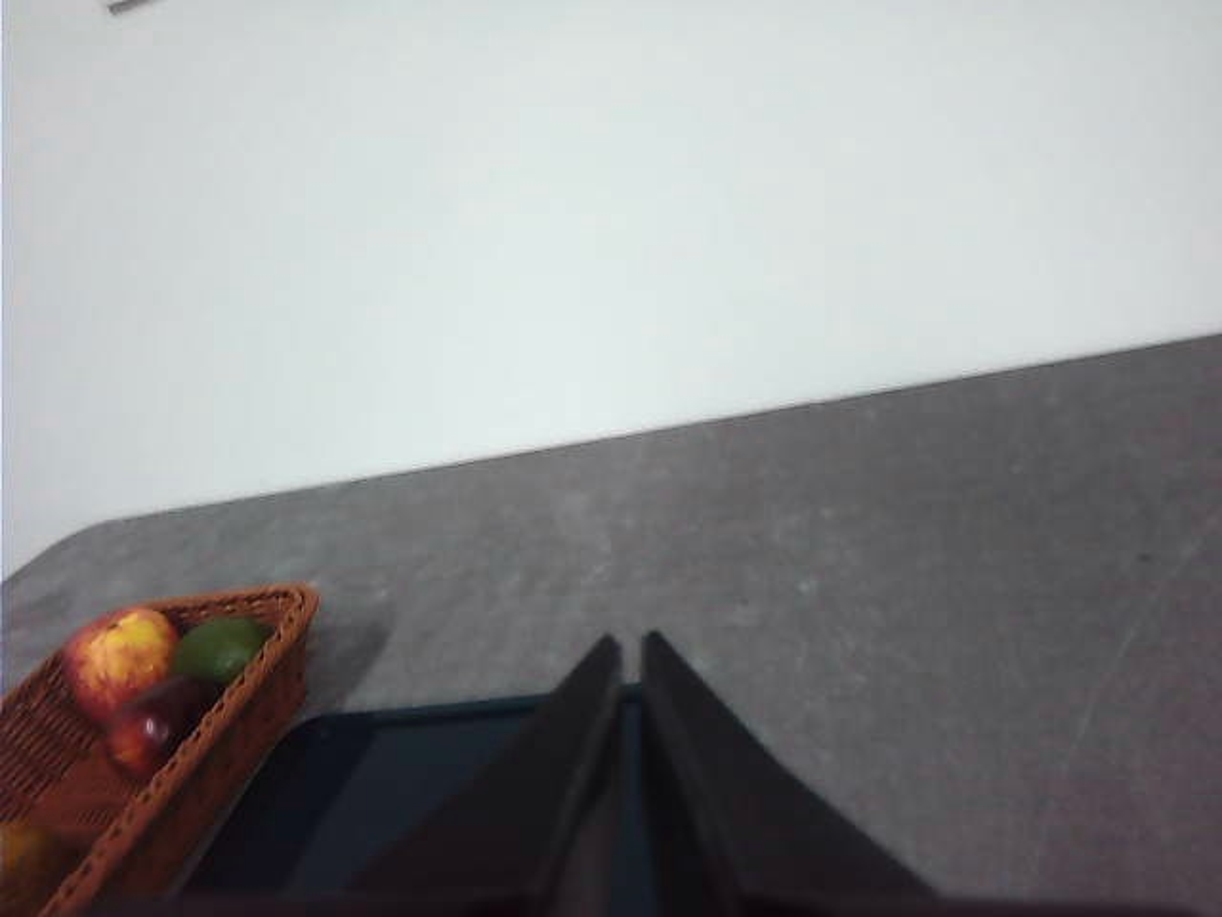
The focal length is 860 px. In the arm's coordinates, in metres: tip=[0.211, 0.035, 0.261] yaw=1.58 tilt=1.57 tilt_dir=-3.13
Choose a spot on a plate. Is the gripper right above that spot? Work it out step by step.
Plate: at (384, 805)
Where the gripper would land: below the picture
Gap right in the picture ≈ -0.204 m
Gap up in the picture ≈ 0.259 m
Picture right, in the arm's axes = (cos(yaw), sin(yaw)) = (cos(1.58), sin(1.58)) = (-0.009, 1.000)
Picture up, in the arm's axes = (-sin(yaw), cos(yaw)) = (-1.000, -0.009)
Move = gap right × picture right + gap up × picture up = -0.204 × (-0.009, 1.000) + 0.259 × (-1.000, -0.009) = (-0.257, -0.206) m
Goal = tip + move = (0.211, 0.035) + (-0.257, -0.206) = (-0.046, -0.171) m
Length of the move = √((-0.257)² + (-0.206)²) = 0.329 m
Lined up (within 0.02 m)? 0.329 ≥ 0.02, so no
